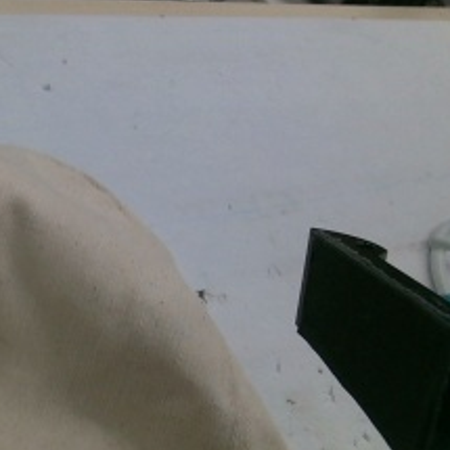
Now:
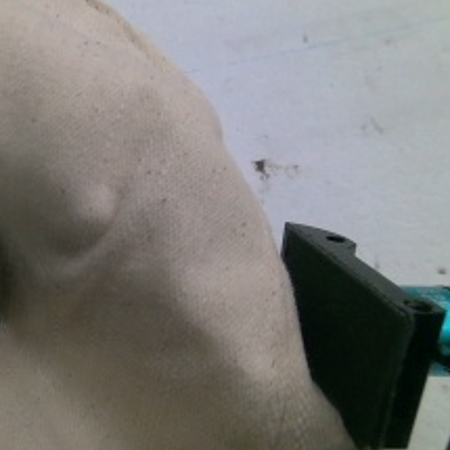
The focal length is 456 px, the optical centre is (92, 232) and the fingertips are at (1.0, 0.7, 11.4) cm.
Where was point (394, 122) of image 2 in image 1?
[288, 268]
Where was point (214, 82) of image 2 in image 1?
[169, 234]
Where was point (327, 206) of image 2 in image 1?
[245, 323]
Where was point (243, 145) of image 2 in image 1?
[190, 279]
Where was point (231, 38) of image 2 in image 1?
[180, 204]
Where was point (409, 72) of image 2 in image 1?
[297, 234]
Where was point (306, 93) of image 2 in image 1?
[231, 244]
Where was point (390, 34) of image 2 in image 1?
[284, 207]
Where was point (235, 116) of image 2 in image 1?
[184, 258]
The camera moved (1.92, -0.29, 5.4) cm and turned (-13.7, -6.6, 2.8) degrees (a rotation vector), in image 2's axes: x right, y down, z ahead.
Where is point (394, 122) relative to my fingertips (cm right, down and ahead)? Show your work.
Same point in image 1: (288, 268)
Lens distortion: small
With the camera's turn undone = (288, 268) rotated by (13.7, 6.6, -2.8) degrees = (356, 145)
Shift in x = 356 - 394 = -38 px
Pixels from centre = 356 - 92 = 264 px
Depth = (focal length · move right - pixels from centre · move ahead) / shift = (456 · 1.92 - 264 · 5.4) / (-38) = (875.52 - 1425.6) / (-38) = -550.08 / (-38) = 14.5 cm
Right of the camera ≈ 9.7 cm
Down from the camera ≈ -3.6 cm
Offset = (right, down, depth) - fingertips = (9.7, -3.6, 14.5) - (1.0, 0.7, 11.4) = (8.7, -4.3, 3.1) cm
Would closing now pinch that exact spot? no
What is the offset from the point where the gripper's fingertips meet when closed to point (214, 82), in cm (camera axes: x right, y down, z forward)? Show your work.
Same point in image 1: (169, 234)
Lens distortion: small
With the camera's turn undone = (169, 234) rotated by (13.7, 6.6, -2.8) degrees = (225, 116)
Shift in y = 116 - 82 = 34 px
Pixels from centre = 116 - 232 = -116 px
Depth = (focal length · move down - pixels from centre · move ahead) / shift = (456 · (-0.29) - (-116) · 5.4) / 34 = (-132.24 - (-626.4)) / 34 = 494.16 / 34 = 14.5 cm
Right of the camera = (x - centre x) · depth / focal length = (214 - 92) · 14.5 / 456 = 3.9 cm
Down from the camera = (y - centre y) · depth / focal length = (82 - 232) · 14.5 / 456 = -4.8 cm
Offset = (right, down, depth) - fingertips = (3.9, -4.8, 14.5) - (1.0, 0.7, 11.4) = (2.9, -5.5, 3.1) cm
Would closing now pinch that exact spot? no
